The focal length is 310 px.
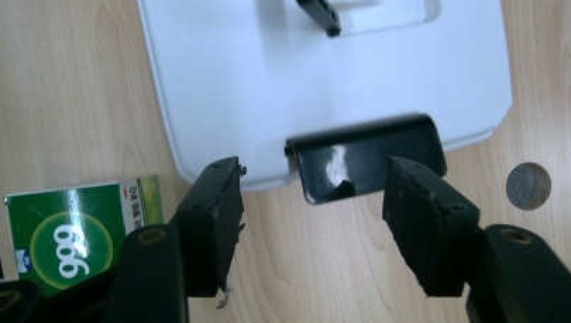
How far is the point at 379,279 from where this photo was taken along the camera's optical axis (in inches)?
11.88

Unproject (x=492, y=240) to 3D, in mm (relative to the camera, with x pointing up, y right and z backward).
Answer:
(-17, 43, -63)

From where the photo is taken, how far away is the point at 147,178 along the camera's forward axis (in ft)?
0.85

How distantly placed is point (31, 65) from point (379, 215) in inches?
13.69

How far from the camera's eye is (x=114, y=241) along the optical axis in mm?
210

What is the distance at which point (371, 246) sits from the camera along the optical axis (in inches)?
11.81

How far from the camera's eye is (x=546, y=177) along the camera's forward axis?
0.31m

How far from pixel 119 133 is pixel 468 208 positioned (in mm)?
289

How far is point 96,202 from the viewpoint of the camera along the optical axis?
208mm

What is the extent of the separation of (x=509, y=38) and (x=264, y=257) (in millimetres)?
326

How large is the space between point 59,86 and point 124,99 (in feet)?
0.19

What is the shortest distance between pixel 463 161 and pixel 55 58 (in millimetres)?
396

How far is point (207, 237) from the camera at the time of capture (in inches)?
2.81

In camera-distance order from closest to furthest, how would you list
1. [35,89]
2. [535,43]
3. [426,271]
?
1. [426,271]
2. [35,89]
3. [535,43]

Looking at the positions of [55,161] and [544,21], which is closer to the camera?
[55,161]

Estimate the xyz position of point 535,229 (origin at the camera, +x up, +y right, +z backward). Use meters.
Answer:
(-0.070, 0.258, -0.312)

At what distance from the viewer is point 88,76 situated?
0.908 ft

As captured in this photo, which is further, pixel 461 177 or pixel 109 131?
pixel 461 177

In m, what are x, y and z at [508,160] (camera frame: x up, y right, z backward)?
(0.001, 0.226, -0.307)

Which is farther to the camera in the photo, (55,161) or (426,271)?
(55,161)

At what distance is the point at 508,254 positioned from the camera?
6.0cm

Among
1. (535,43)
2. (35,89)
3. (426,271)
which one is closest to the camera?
(426,271)

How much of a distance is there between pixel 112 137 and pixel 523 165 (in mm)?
405
